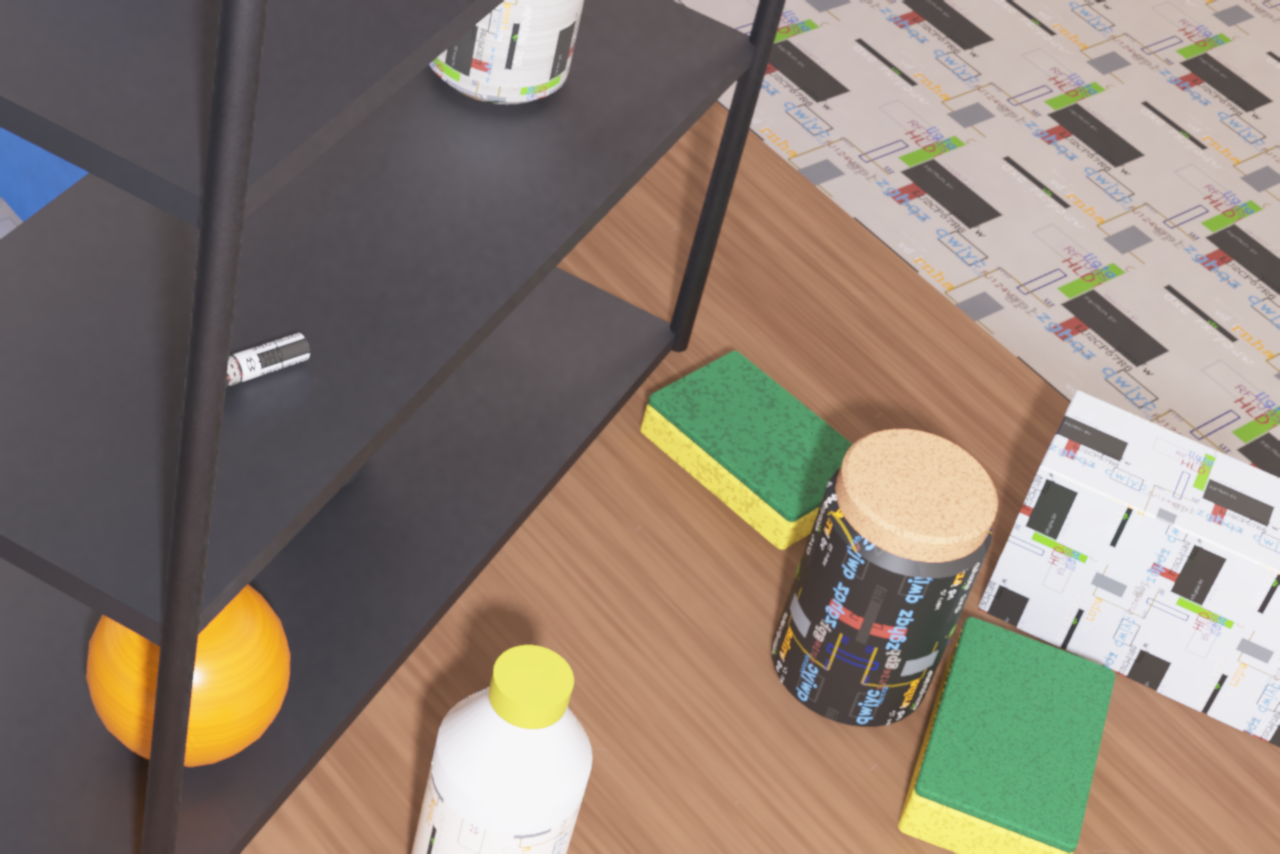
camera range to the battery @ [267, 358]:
88.6 cm
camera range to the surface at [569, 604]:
110.5 cm
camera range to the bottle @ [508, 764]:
88.6 cm
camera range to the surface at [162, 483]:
84.2 cm
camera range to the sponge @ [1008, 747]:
105.1 cm
